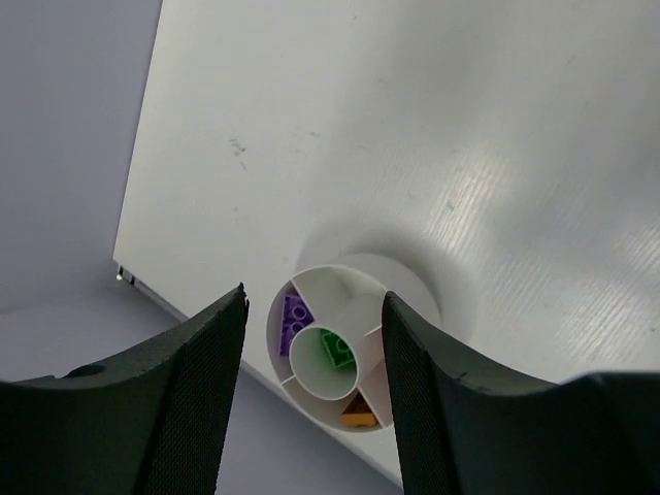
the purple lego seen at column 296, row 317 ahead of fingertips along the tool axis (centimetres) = 10.8
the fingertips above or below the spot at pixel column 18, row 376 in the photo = above
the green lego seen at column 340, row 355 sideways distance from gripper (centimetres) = 1.6 right
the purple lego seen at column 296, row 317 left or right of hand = left
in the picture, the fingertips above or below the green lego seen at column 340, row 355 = above
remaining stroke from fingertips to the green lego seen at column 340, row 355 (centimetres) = 7.8
